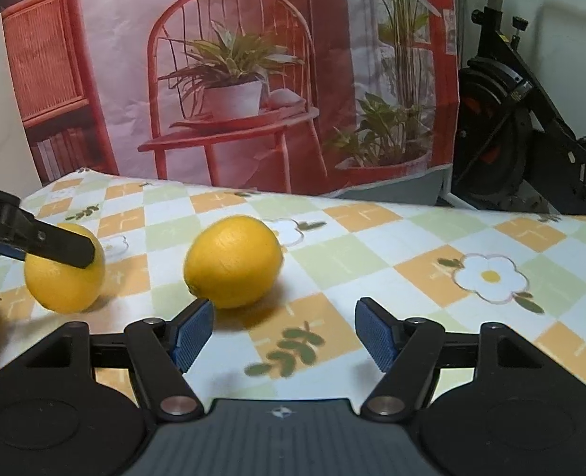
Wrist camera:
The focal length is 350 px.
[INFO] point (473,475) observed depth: 0.04 m.
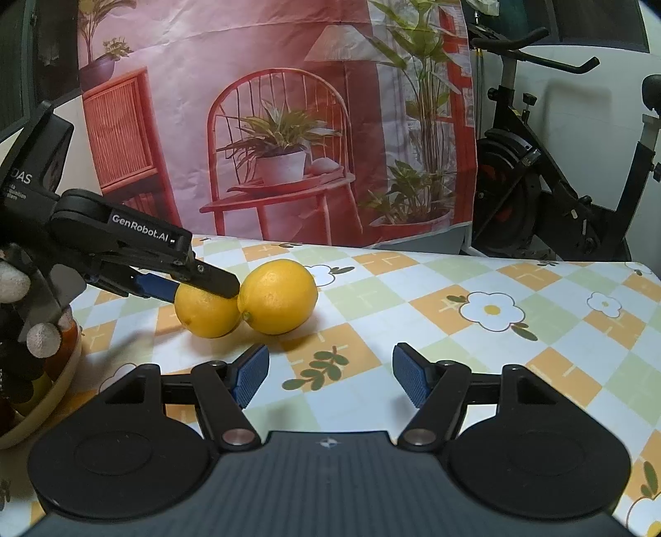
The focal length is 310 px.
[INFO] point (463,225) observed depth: 1.14 m.
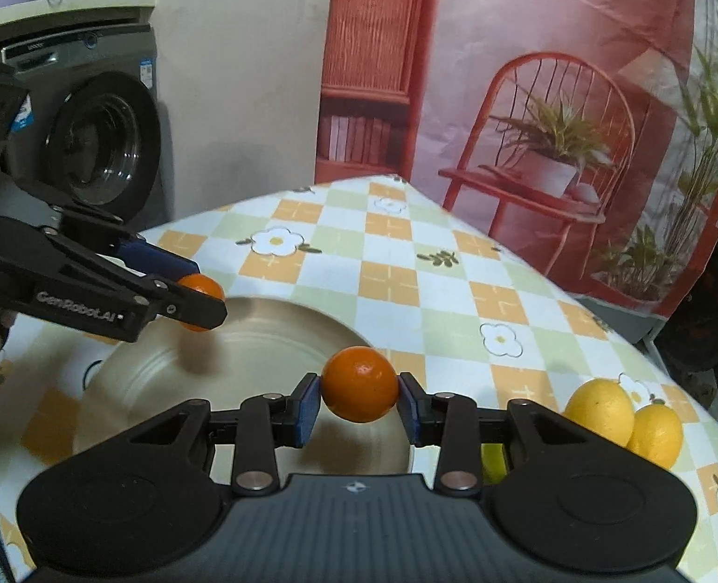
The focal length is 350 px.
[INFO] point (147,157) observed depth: 0.90 m.
